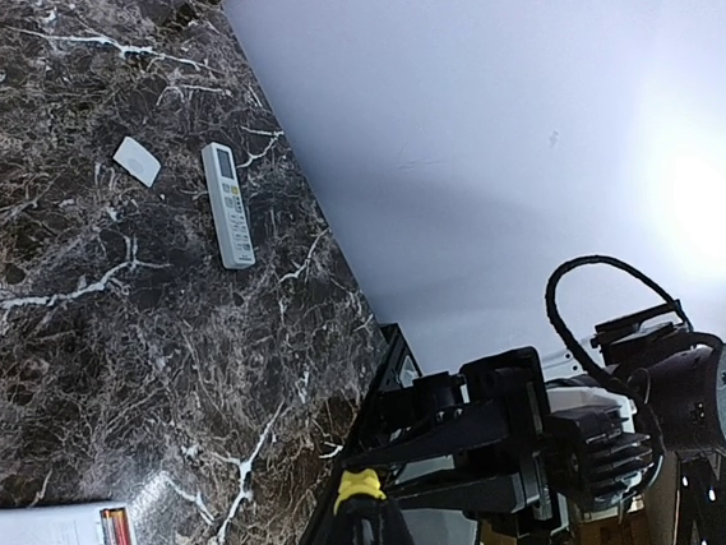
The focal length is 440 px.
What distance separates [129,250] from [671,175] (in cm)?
77.1

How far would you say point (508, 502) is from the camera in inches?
6.97

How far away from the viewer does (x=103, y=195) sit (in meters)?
0.334

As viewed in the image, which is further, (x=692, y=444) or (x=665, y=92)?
(x=665, y=92)

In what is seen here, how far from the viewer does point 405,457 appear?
0.607 ft

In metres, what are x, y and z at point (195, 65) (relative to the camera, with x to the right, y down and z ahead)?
(-0.222, -0.276, 0.511)

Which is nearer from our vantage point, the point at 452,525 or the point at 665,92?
the point at 665,92

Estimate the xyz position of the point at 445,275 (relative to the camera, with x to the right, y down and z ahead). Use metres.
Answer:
(0.148, 0.004, 0.771)

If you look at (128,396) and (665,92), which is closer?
(128,396)

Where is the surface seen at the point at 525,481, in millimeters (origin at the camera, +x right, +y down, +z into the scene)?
(77, 98, 181)

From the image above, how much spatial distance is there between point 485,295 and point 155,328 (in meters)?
0.577

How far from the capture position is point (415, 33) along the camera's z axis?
635mm

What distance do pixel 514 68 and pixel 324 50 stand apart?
317 mm

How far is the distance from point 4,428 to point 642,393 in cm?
38.0

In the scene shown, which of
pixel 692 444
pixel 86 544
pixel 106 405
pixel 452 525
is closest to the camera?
pixel 692 444

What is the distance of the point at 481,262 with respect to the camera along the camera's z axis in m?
0.744

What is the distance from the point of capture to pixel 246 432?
1.321ft

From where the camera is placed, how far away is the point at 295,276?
22.72 inches

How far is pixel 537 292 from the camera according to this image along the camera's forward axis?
73.5 centimetres

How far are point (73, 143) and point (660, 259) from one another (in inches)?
33.29

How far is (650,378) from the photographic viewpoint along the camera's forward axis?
7.68 inches

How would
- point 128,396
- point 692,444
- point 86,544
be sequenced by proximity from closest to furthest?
1. point 692,444
2. point 86,544
3. point 128,396

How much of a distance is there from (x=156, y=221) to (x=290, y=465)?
0.951ft
